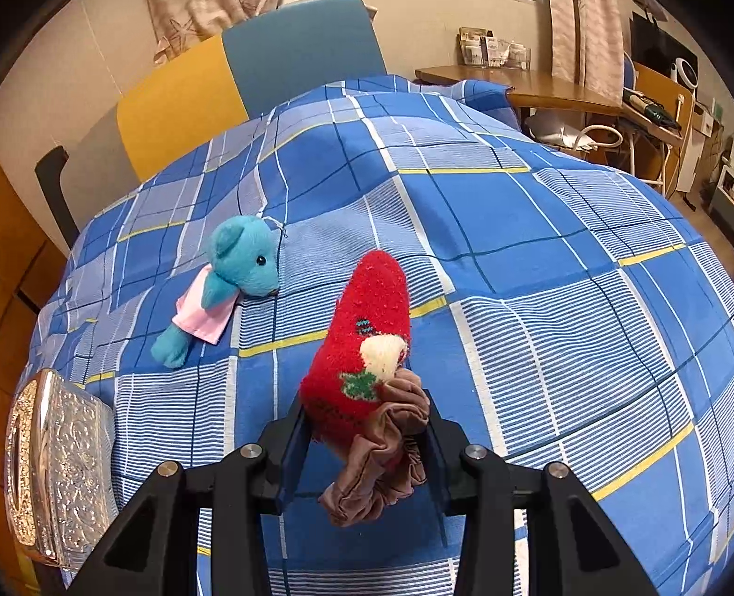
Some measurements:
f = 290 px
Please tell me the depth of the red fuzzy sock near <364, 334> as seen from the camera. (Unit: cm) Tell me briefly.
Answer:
The distance from the camera to the red fuzzy sock near <364, 334> is 11.4 centimeters.
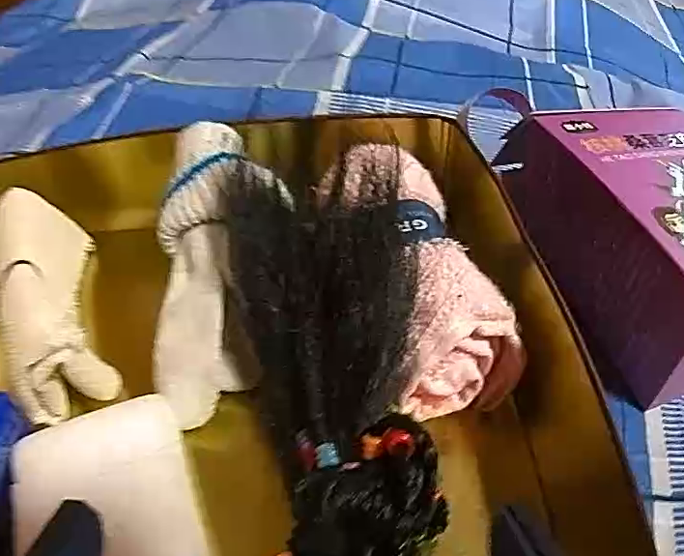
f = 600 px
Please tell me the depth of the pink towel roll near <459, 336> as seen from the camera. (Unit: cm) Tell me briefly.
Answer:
The distance from the camera to the pink towel roll near <459, 336> is 17.5 centimeters.
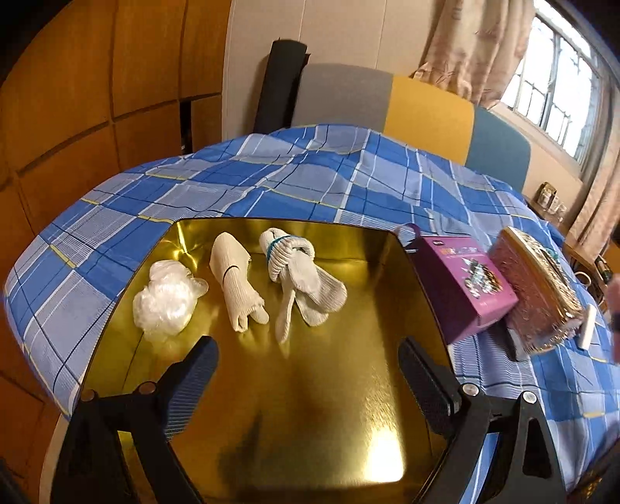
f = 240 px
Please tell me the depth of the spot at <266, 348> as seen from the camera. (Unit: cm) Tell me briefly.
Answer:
The distance from the camera to the spot at <266, 348> is 20.5 centimeters.
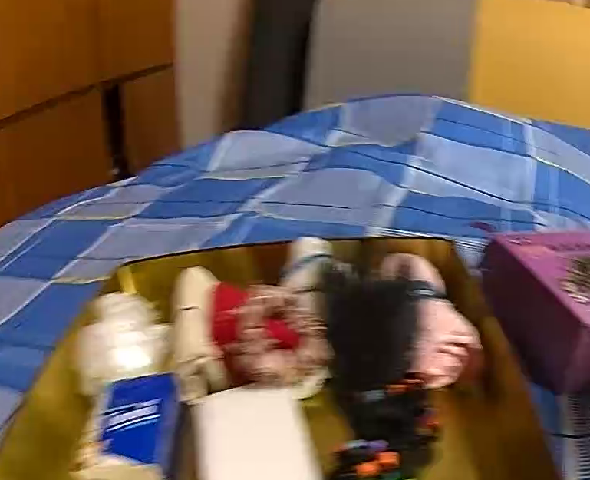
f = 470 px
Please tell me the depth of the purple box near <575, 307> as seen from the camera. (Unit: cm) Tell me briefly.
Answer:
The distance from the camera to the purple box near <575, 307> is 24.4 centimeters.
